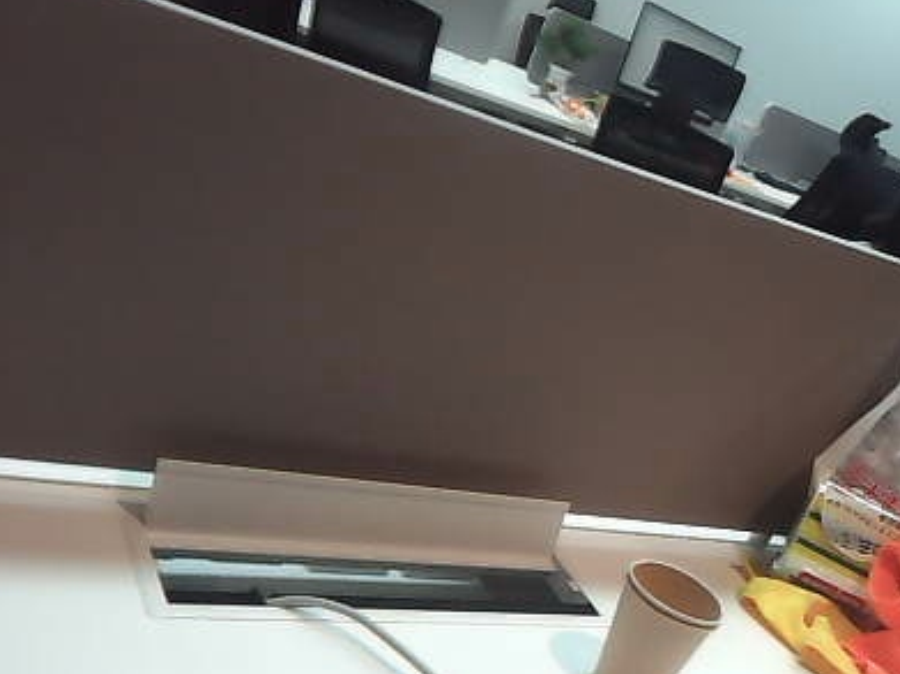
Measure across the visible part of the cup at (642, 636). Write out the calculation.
Physical size ≈ 6.1 cm
Edges: (612, 626), (690, 652)
Apparent size = √((690 − 612)² + (652 − 626)²) = 82 px
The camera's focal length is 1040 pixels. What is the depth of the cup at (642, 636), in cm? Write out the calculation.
Depth = focal length × physical size / apparent size = 1040 × 6.1 / 82 = 77.4 cm
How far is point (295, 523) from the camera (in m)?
0.821
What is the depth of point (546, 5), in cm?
451.9
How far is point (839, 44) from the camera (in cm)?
500.7
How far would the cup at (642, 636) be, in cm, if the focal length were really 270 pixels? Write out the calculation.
Depth = focal length × physical size / apparent size = 270 × 6.1 / 82 = 20.1 cm
